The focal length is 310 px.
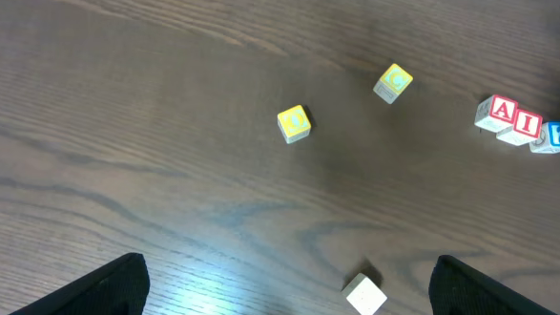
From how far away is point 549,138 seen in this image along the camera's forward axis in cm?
34.3

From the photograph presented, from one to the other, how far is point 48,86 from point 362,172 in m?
0.40

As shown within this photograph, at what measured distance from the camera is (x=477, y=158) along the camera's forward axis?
0.37 m

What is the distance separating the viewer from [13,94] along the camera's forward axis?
0.39 meters

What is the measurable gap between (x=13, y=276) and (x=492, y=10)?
0.67 m

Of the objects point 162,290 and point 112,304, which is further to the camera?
point 162,290

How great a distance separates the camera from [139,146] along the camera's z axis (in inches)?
14.74

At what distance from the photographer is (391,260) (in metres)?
0.34

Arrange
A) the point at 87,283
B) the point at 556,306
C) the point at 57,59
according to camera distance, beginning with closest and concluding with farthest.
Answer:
the point at 87,283 < the point at 556,306 < the point at 57,59

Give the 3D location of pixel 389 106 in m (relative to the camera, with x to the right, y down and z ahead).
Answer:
(0.137, -0.064, 0.384)

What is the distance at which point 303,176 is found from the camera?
36.5cm

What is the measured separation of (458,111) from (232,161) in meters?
0.29

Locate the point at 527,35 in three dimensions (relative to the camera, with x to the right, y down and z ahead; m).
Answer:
(0.331, -0.163, 0.405)

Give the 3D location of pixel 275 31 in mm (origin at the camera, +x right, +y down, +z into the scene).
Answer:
(-6, -166, 409)

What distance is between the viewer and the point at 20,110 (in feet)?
1.26

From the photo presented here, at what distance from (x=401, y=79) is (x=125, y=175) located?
1.122ft

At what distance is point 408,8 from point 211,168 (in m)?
0.34

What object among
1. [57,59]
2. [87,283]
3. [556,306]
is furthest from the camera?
[57,59]

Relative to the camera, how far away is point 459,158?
36.8 cm

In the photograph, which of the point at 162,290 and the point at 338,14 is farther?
the point at 338,14

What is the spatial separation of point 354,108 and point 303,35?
118 mm

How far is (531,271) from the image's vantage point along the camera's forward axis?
0.34 metres

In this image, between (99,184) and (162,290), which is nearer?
(162,290)
